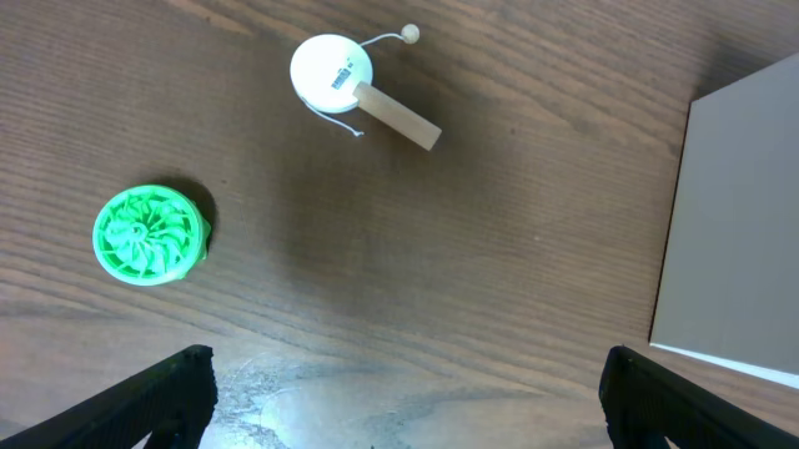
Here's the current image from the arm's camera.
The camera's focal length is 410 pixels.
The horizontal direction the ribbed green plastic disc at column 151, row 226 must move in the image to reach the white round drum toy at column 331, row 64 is right.
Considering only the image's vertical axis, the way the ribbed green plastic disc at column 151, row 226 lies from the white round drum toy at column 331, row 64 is down.
